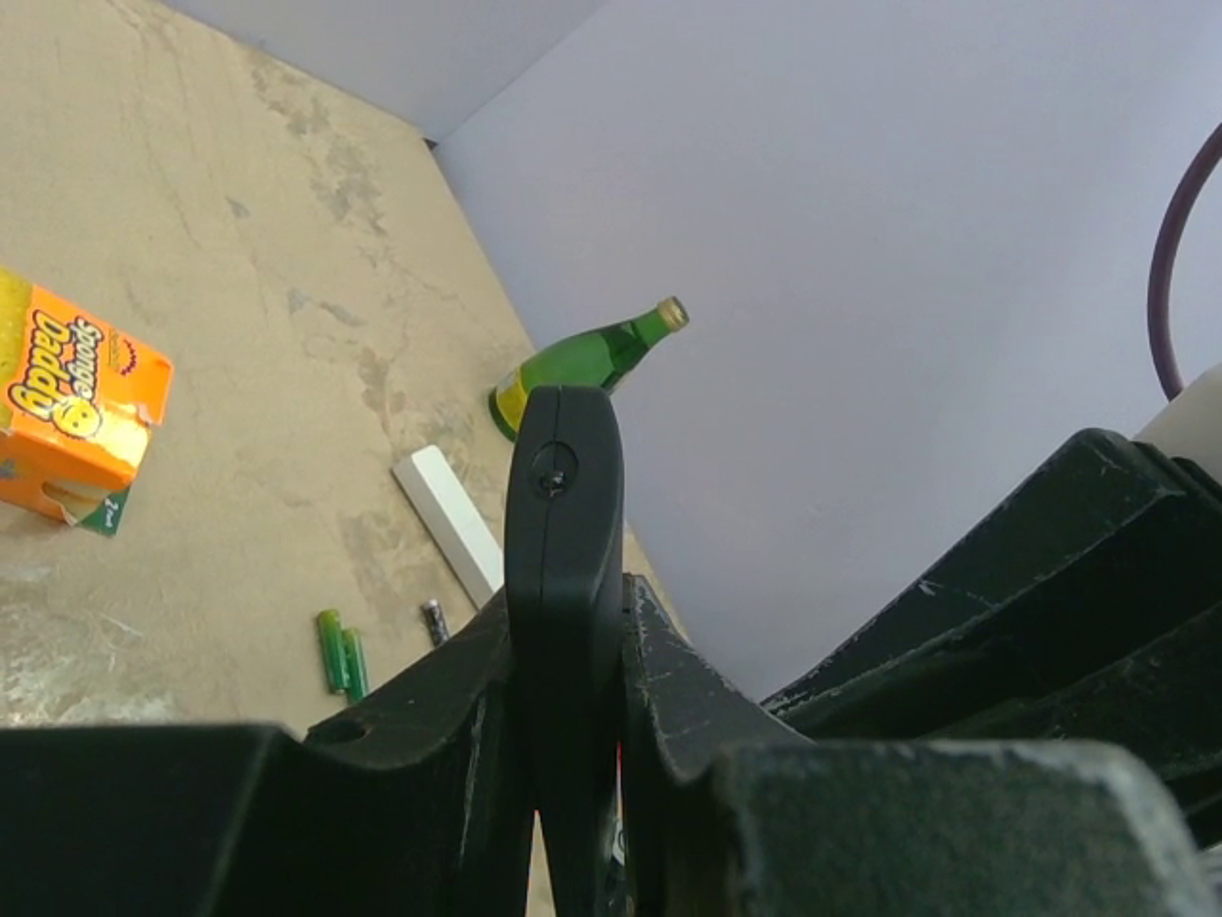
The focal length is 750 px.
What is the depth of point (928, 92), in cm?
68.7
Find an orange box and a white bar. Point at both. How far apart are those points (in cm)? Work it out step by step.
Orange box: at (83, 386), depth ≈ 28.4 cm
White bar: at (426, 476), depth ≈ 49.7 cm
Difference across the image ≈ 8.6 cm
Depth difference = 49.7 − 28.4 = 21.3 cm
Total distance = √(difference across the image² + depth difference²) = √(8.6² + 21.3²) = 23.0 cm
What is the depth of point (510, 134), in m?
0.84
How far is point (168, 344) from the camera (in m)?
0.39
